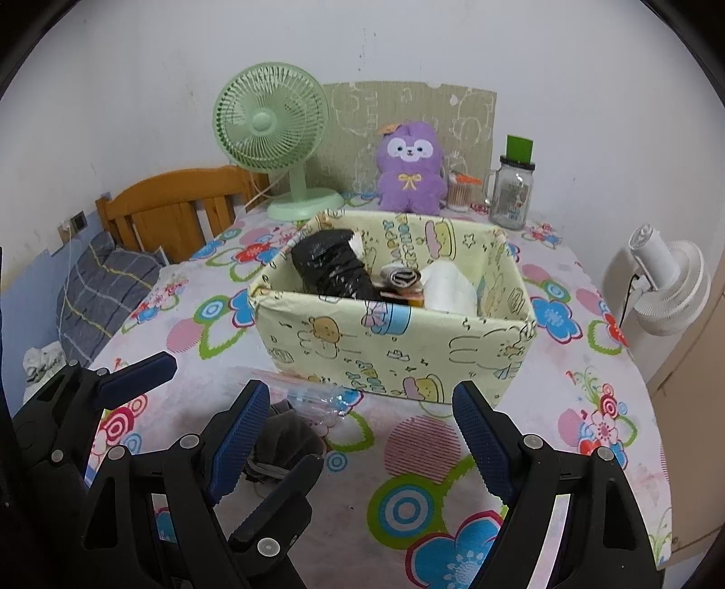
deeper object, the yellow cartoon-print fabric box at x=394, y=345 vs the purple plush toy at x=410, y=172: purple plush toy
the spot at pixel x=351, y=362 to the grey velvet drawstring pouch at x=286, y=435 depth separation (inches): 1.4
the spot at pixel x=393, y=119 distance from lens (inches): 20.3
